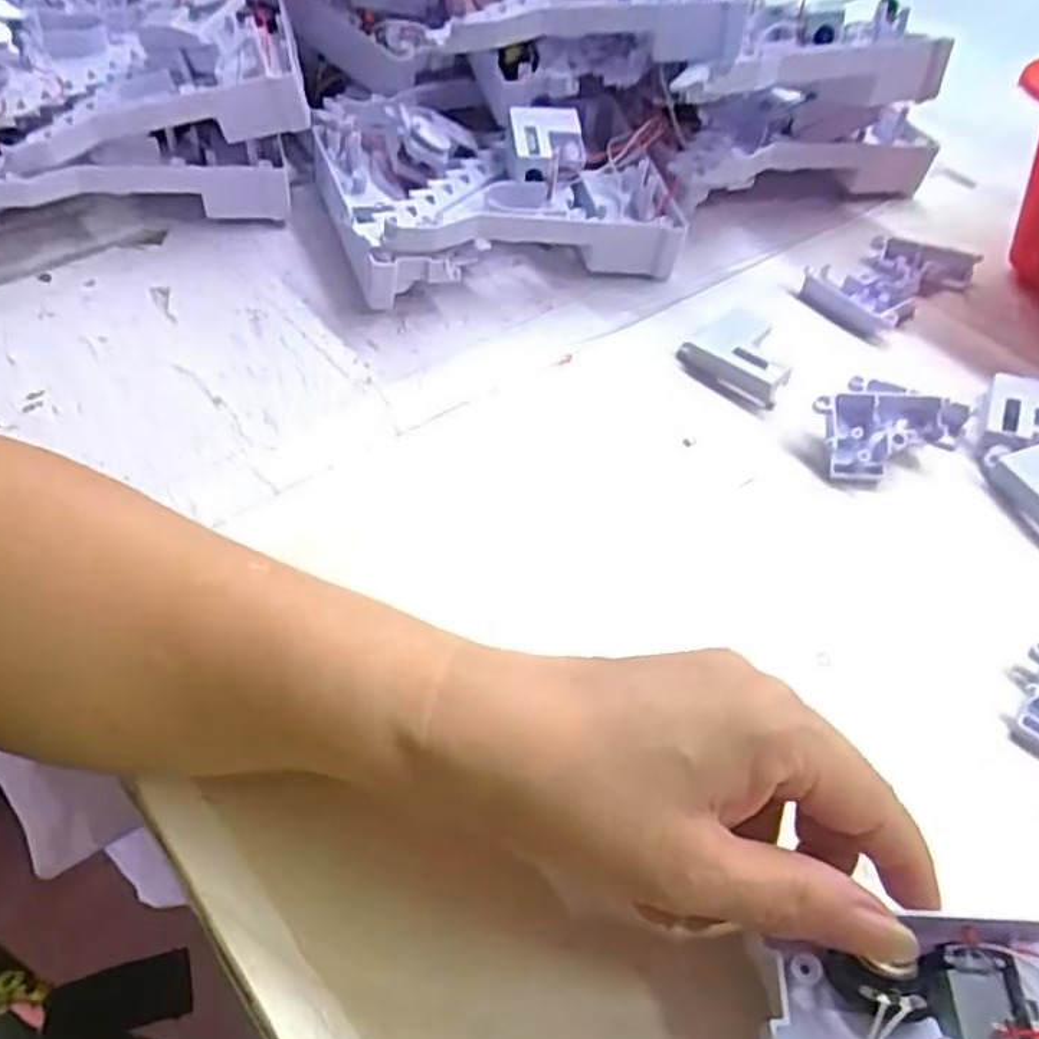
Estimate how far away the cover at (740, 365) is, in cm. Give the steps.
Edge pixels: (680, 343), (776, 400)
True span ≈ 5.1 cm
Span in the image = √((776 - 680)² + (400 - 343)²) = 112 px
Focal length ≈ 820 px
Distance = focal length · true span / span in the image = 820 · 5.1 / 112 = 37.3 cm
